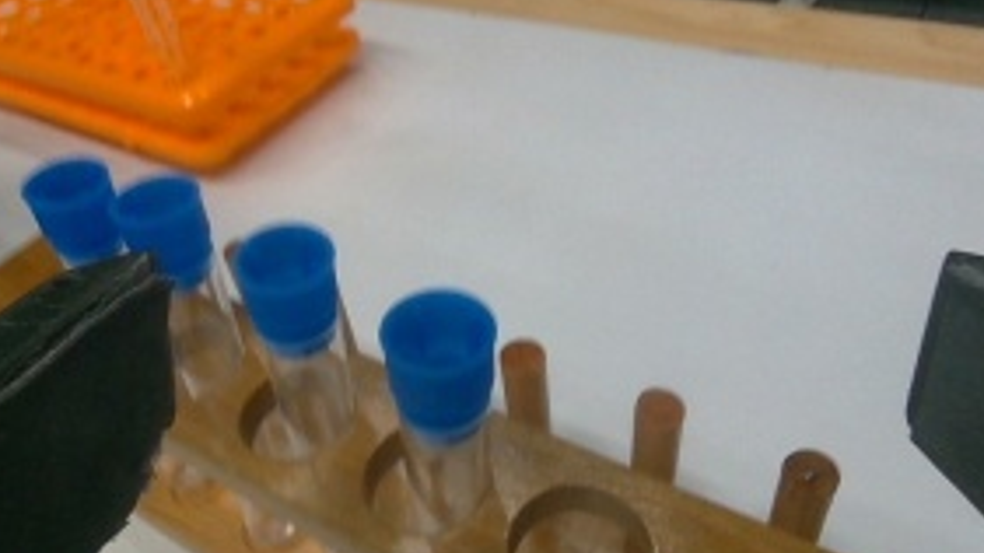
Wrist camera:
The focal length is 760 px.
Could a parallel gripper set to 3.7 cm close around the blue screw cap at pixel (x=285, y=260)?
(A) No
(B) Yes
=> (B)
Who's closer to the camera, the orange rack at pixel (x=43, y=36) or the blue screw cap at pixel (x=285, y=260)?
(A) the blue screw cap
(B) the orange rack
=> (A)
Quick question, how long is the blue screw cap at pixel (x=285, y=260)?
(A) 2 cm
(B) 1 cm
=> (A)
